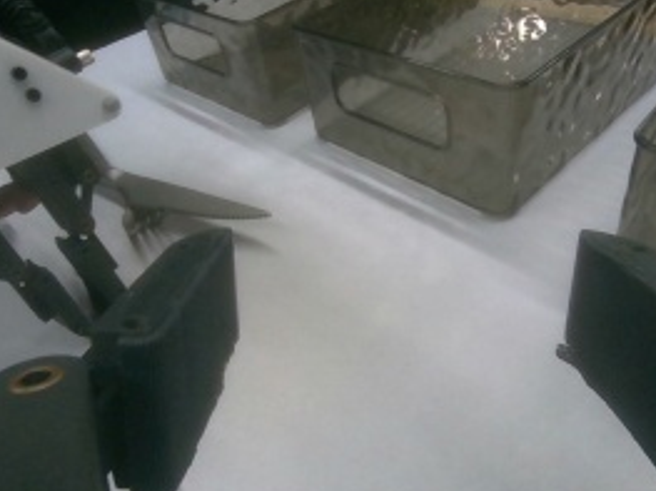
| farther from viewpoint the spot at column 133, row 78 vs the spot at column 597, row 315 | The spot at column 133, row 78. |
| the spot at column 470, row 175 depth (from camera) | 0.274 m. |
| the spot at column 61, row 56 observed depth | 0.201 m. |
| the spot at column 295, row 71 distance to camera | 0.368 m. |
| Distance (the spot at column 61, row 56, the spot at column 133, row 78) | 0.296 m. |
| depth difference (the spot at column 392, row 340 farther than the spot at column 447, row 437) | 0.036 m. |
